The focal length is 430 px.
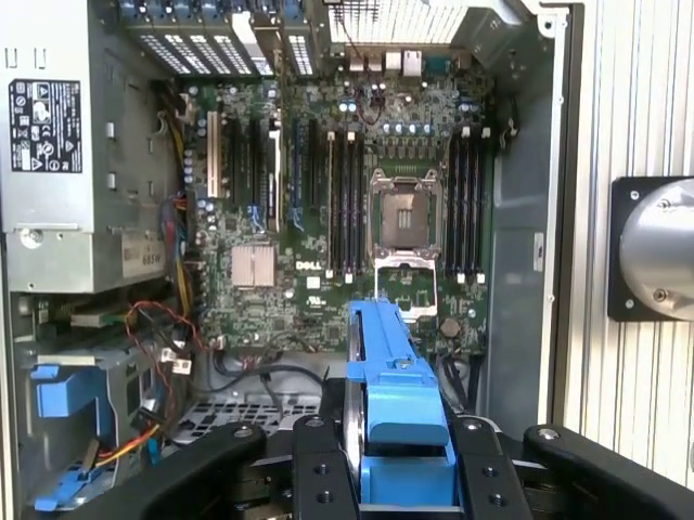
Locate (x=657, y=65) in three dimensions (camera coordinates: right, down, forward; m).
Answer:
(0.337, -0.217, 0.459)

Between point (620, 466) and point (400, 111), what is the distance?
0.405m

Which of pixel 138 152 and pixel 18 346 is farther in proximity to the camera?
pixel 138 152

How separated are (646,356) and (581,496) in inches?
19.37

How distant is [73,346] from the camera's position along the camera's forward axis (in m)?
0.346

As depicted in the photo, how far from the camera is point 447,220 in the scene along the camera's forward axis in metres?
0.452

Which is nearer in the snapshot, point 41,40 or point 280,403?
point 41,40

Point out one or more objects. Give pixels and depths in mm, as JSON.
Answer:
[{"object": "motherboard", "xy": [347, 195], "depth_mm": 448}]

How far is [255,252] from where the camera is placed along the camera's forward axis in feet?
1.480

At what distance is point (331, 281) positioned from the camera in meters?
0.457

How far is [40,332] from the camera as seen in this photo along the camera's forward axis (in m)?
0.338

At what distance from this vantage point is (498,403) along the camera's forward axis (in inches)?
16.98

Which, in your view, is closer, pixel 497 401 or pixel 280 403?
pixel 497 401

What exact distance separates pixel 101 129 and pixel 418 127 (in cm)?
29.0

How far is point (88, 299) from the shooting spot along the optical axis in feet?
1.258

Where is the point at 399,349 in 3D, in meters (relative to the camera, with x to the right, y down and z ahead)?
(0.017, 0.027, 0.139)

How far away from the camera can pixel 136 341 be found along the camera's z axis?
1.236ft

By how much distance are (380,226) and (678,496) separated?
1.246 ft
